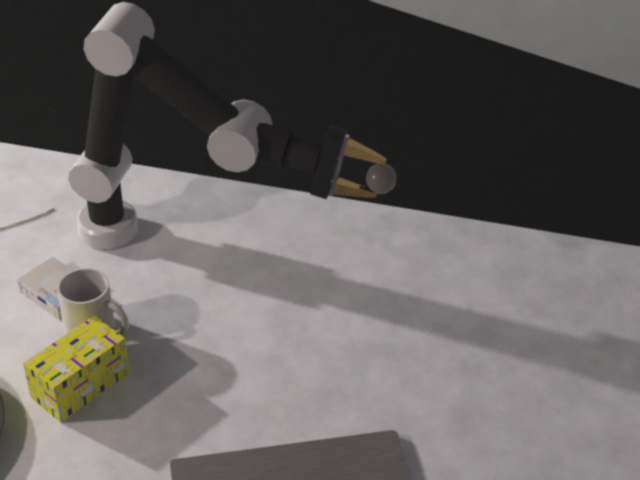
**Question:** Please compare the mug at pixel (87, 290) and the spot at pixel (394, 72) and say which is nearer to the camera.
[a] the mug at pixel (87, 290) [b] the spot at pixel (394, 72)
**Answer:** [a]

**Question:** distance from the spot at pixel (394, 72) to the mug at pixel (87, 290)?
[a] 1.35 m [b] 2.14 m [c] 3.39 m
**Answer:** [b]

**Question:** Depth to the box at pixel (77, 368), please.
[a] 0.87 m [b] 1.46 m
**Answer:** [b]

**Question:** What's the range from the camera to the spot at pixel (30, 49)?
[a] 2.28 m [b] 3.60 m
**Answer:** [b]

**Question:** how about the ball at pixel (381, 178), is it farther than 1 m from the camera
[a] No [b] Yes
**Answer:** [b]

